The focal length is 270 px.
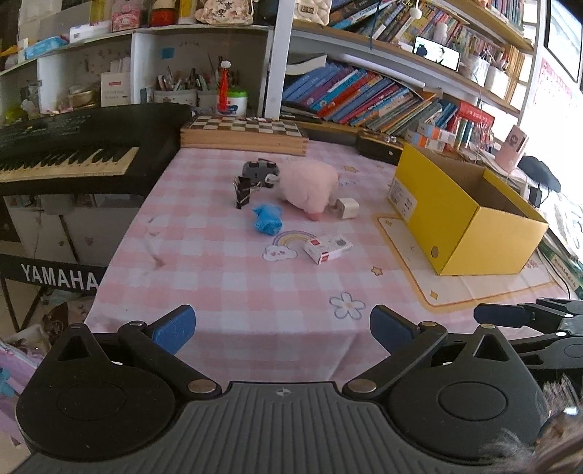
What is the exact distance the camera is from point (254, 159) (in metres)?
0.551

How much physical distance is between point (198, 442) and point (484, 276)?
0.464m

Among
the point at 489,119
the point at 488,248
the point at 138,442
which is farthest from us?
the point at 489,119

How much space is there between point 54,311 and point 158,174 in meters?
0.871

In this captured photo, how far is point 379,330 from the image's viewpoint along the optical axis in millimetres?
125

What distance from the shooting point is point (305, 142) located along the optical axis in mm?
584

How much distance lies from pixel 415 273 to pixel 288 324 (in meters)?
0.198

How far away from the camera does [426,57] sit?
59.9 centimetres

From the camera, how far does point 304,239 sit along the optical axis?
14.16 inches

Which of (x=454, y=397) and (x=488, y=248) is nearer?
(x=454, y=397)

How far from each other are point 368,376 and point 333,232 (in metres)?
0.326

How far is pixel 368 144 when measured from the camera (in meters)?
0.659

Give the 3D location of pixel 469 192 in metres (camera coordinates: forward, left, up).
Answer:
(0.495, -0.418, 0.112)

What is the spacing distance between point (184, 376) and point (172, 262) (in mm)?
249

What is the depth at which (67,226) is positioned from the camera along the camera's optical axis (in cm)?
87.5

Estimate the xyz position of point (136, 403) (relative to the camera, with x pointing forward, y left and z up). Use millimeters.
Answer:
(48, 34, -37)

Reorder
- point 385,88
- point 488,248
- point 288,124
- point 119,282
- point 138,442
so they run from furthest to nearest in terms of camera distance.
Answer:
point 385,88 → point 288,124 → point 488,248 → point 119,282 → point 138,442

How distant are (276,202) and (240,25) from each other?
20.98 inches

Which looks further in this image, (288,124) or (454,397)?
(288,124)

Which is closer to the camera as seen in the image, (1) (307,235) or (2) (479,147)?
(1) (307,235)

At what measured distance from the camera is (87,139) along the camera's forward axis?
0.490m

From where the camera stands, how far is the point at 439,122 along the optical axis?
0.780 meters

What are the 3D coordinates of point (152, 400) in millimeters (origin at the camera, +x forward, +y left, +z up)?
(51, 30, -37)
